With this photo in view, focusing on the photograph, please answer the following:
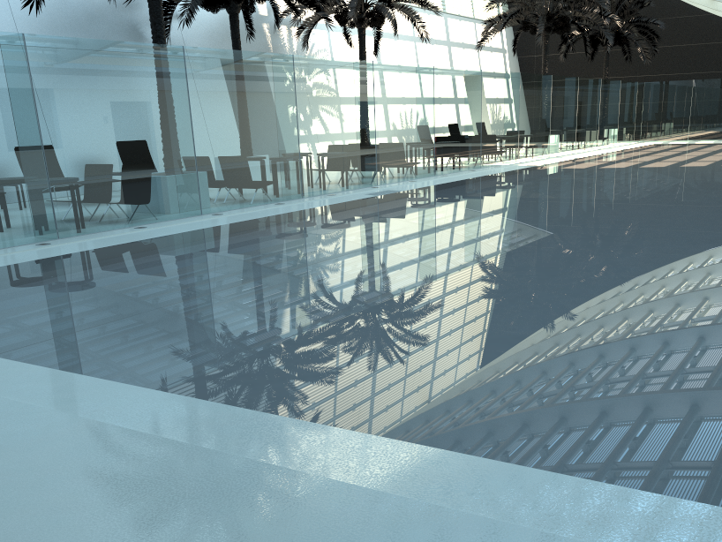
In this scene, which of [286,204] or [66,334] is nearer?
[66,334]

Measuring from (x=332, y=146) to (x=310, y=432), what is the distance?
13.1m

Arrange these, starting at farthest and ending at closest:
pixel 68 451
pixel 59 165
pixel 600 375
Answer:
pixel 59 165, pixel 600 375, pixel 68 451

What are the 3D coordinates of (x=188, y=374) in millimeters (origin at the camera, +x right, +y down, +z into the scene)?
(-1107, 665, 4936)

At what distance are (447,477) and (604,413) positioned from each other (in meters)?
1.15

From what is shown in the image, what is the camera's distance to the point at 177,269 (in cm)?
871

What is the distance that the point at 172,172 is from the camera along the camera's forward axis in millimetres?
12918

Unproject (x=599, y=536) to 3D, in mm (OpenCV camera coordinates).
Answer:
(884, 973, 2710)

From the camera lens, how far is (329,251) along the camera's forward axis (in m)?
9.57

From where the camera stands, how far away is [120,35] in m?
20.4

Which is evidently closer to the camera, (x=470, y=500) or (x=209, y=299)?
(x=470, y=500)

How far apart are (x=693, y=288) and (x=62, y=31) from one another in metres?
16.6

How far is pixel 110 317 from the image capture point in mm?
6589

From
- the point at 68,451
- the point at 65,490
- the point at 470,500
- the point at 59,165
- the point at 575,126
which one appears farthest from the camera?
the point at 575,126

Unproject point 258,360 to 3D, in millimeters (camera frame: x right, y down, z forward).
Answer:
(-692, 603, 5177)

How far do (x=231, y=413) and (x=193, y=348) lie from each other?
4.77ft

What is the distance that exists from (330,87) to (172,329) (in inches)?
439

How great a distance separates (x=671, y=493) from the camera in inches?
121

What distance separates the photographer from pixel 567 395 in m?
4.25

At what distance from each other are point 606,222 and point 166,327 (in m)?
7.22

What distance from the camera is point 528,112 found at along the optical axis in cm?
2550

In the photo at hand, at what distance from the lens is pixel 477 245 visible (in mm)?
9536

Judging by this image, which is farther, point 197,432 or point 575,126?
point 575,126
